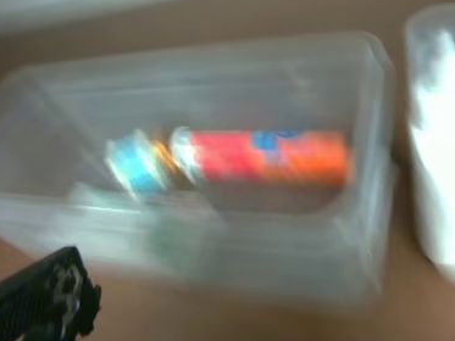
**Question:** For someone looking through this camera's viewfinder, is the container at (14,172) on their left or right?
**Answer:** left

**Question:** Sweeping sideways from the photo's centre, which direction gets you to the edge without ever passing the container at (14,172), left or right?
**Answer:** right

